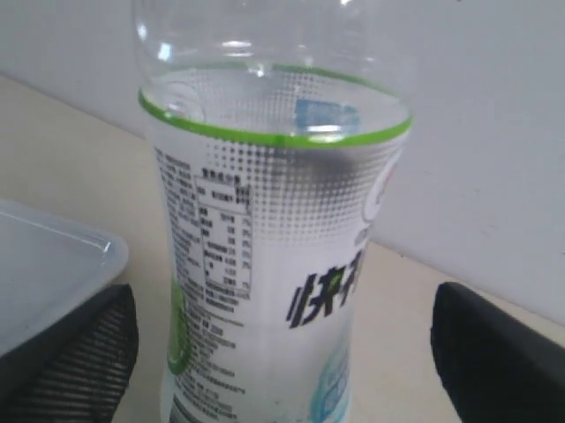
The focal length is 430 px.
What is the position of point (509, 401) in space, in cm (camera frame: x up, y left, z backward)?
(-3.5, -3.8, -7.4)

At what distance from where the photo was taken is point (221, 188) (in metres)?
0.091

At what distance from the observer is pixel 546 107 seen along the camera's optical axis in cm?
23.1

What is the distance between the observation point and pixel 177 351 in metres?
0.134

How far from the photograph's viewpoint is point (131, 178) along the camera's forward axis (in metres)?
0.382

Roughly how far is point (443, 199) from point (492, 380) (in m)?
0.223

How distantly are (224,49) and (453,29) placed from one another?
0.598 feet

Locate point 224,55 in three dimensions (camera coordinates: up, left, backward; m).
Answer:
(0.113, 0.047, -0.359)

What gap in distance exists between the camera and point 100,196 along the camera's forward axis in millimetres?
347

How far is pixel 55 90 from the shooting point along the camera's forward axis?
1.742ft

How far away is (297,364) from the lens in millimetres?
122

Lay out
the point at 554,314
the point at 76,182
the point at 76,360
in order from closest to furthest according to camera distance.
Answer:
1. the point at 76,360
2. the point at 554,314
3. the point at 76,182

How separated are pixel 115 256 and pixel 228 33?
0.194 metres

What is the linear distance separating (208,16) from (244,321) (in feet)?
0.995

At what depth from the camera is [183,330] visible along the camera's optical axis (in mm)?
126

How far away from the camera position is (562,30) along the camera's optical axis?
0.215 m

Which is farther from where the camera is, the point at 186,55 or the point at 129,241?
the point at 186,55

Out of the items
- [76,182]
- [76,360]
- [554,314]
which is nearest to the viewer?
[76,360]

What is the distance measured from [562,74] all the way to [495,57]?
0.034 metres

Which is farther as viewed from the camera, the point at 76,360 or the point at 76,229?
the point at 76,229

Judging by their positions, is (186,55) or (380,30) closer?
(380,30)

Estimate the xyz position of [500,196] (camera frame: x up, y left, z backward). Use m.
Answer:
(-0.002, -0.132, -0.265)

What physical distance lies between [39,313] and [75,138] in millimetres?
261
